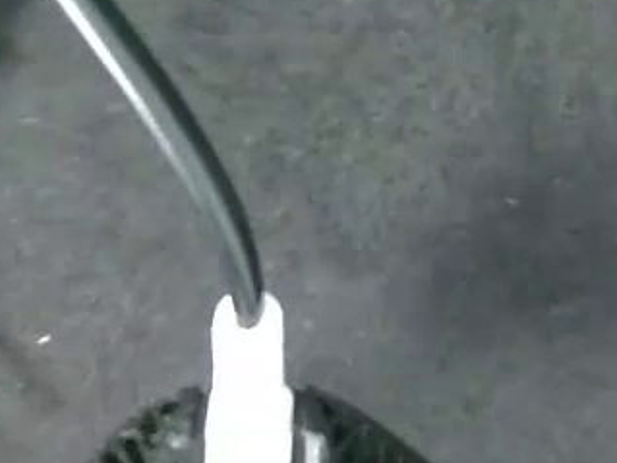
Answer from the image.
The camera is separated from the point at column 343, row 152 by 13.6 cm.
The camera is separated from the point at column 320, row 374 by 16.1 cm.
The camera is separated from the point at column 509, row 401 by 16.0 cm.
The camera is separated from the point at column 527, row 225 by 14.0 cm.
